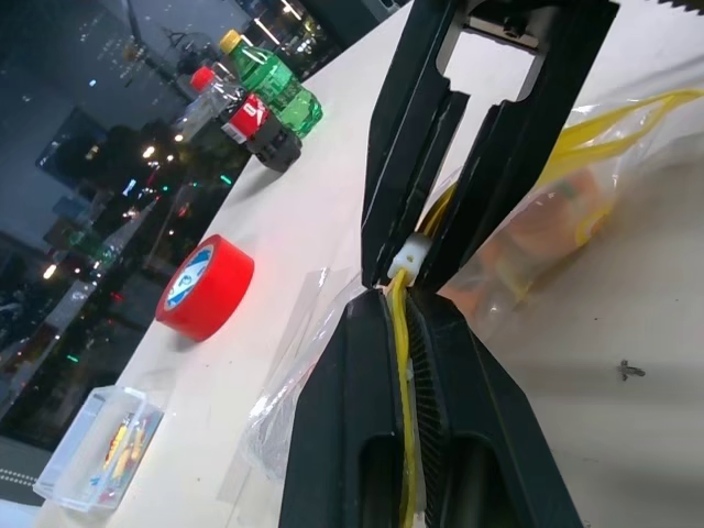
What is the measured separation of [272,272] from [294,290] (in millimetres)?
67

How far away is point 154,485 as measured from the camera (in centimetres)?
34.8

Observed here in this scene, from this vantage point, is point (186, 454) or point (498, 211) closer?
point (498, 211)

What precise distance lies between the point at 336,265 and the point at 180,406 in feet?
0.659

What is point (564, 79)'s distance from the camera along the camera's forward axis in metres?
0.099

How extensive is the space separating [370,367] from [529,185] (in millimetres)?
62

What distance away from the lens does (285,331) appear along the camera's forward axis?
339mm

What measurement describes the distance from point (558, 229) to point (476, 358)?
0.422ft

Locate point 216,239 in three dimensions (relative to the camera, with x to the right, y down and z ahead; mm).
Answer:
(-146, -38, 463)

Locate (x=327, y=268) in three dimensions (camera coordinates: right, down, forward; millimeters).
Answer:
(-21, -4, 348)

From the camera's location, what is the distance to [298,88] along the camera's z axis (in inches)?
22.86

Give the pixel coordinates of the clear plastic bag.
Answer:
[528, 219]

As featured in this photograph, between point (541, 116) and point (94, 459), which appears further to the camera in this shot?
point (94, 459)

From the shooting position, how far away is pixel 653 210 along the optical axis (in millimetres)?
172

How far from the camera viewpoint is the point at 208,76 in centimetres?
51.4

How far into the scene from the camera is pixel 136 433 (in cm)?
39.6

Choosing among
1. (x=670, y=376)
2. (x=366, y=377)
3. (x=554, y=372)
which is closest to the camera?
(x=366, y=377)

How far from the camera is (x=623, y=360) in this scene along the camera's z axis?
5.92 inches
